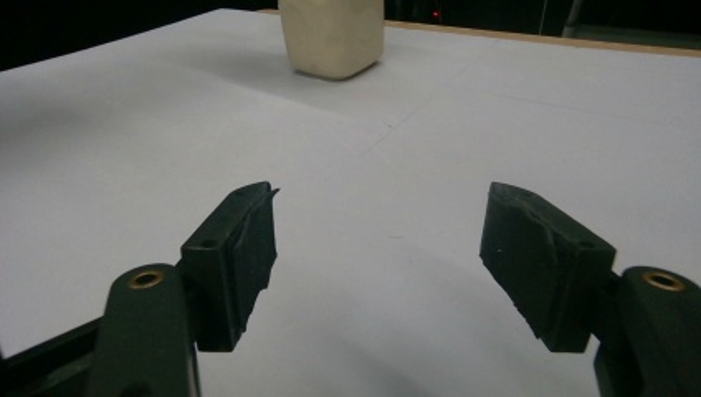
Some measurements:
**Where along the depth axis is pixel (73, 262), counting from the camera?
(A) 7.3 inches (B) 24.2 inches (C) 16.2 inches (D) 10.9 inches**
A

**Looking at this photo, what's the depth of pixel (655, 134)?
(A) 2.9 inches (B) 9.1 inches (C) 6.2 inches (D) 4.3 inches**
B

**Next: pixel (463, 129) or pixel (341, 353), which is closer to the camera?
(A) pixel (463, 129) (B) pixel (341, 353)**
B

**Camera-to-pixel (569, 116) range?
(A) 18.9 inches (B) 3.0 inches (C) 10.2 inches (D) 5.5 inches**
C

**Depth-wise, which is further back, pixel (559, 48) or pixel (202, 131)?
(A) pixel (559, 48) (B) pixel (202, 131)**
A

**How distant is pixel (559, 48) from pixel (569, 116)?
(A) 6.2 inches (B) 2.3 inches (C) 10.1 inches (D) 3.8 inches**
A

